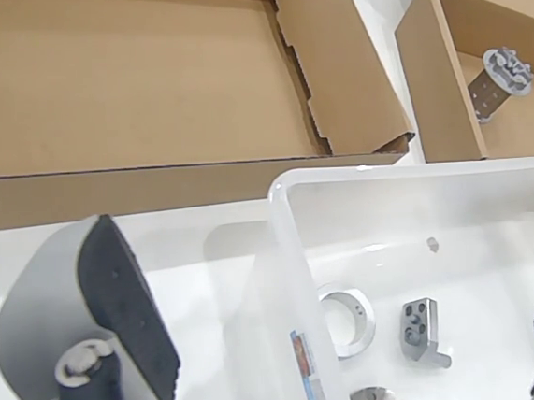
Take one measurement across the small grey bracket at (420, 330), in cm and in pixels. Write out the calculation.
Real size ≈ 4.5 cm
Opposite edges: (412, 300), (429, 364)
Apparent size = √((429 − 412)² + (364 − 300)²) = 66 px
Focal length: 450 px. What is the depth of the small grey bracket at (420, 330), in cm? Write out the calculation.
Distance = focal length × real size ÷ apparent size = 450 × 4.5 ÷ 66 = 30.7 cm
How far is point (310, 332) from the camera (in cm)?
20.1
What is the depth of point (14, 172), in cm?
26.6
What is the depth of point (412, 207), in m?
0.313
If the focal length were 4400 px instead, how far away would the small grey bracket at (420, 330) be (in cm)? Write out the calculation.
Distance = focal length × real size ÷ apparent size = 4400 × 4.5 ÷ 66 = 300.0 cm
